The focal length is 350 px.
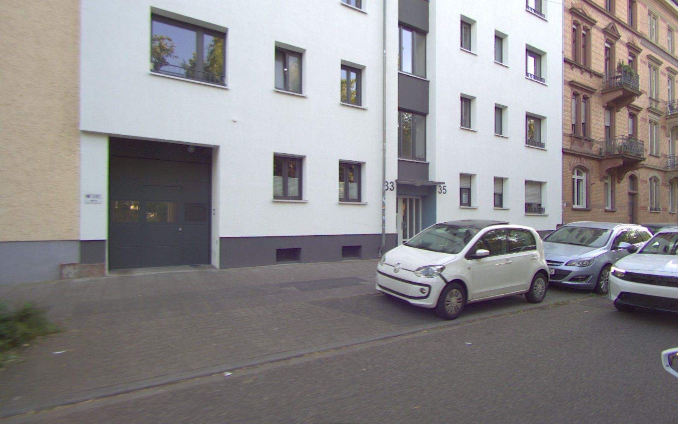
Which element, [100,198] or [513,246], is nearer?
[513,246]

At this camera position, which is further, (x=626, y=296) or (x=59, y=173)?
(x=59, y=173)

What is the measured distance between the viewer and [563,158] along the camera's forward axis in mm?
17737

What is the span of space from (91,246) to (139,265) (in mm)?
1443

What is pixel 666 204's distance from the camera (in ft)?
83.9

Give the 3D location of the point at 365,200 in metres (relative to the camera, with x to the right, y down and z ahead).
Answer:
(0.77, -0.43, 11.16)

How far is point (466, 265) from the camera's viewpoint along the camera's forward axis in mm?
5652

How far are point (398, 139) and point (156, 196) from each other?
798cm

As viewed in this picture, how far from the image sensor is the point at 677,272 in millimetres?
5120

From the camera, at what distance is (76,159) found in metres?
7.40

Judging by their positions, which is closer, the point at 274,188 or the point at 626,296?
the point at 626,296

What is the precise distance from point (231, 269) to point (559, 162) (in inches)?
662

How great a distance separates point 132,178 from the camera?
8750 millimetres

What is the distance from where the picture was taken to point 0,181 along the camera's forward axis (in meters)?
6.75

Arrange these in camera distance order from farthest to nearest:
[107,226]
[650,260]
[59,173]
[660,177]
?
[660,177] > [107,226] > [59,173] > [650,260]

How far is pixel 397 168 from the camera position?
40.4 feet

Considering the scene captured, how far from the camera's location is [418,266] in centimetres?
562

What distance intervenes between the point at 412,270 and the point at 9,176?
7911 mm

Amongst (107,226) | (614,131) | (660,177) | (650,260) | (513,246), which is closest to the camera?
(650,260)

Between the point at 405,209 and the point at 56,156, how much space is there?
402 inches

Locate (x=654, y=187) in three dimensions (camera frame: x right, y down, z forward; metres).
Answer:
(21.56, -1.83, 23.97)

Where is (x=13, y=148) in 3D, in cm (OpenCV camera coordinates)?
(-649, -125, 687)

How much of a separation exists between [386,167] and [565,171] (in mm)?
11810
